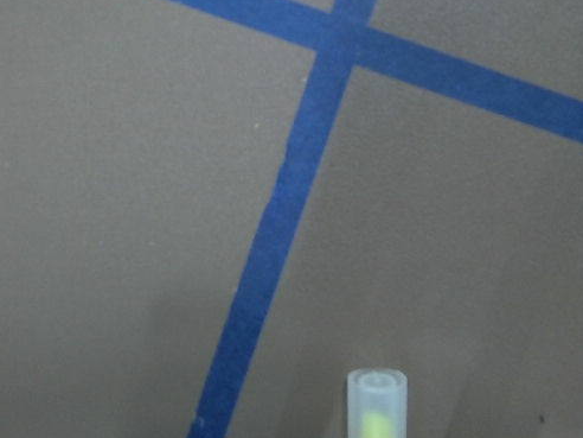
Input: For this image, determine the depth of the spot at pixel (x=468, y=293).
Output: 14.7 cm
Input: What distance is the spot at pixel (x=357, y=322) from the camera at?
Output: 15.0 cm
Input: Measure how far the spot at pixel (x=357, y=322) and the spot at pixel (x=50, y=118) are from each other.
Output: 9.9 cm
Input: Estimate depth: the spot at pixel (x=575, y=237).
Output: 14.4 cm
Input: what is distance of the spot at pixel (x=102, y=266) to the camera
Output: 15.2 cm
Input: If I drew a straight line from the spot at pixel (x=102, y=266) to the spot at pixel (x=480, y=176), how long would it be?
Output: 10.5 cm
